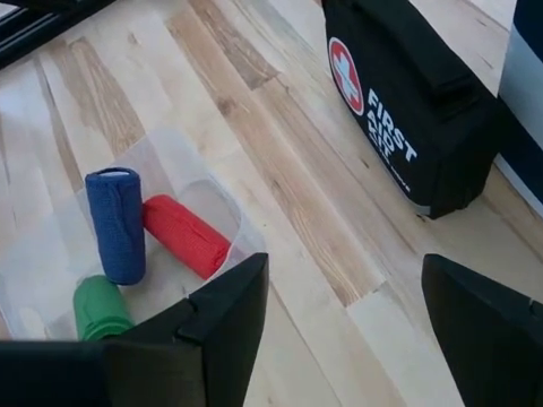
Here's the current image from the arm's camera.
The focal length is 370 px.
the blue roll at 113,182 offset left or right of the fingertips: 17 cm left.
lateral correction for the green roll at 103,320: 16 cm left.
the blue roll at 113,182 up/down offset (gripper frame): 3 cm down.
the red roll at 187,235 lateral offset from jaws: 12 cm left.
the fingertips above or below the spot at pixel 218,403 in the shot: Above.
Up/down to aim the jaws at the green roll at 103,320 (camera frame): Down.
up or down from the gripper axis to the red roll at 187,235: Down.
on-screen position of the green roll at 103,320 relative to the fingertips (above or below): Below.
